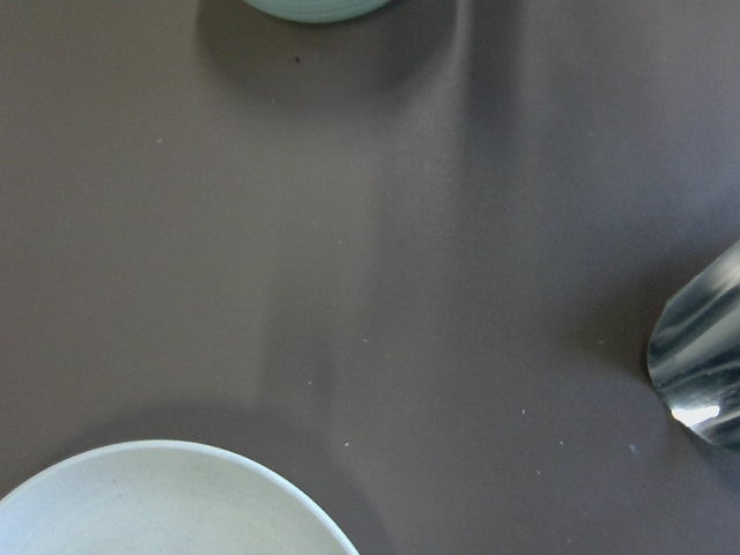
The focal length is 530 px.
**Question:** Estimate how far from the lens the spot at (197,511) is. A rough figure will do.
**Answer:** ~23cm

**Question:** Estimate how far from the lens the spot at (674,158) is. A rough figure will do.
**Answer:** ~24cm

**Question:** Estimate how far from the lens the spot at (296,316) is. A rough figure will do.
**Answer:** ~24cm

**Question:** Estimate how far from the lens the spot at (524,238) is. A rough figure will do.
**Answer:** ~24cm

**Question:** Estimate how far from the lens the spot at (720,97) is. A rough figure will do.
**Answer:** ~24cm

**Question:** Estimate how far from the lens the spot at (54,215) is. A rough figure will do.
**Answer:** ~27cm

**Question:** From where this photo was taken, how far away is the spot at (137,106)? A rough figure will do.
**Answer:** ~28cm

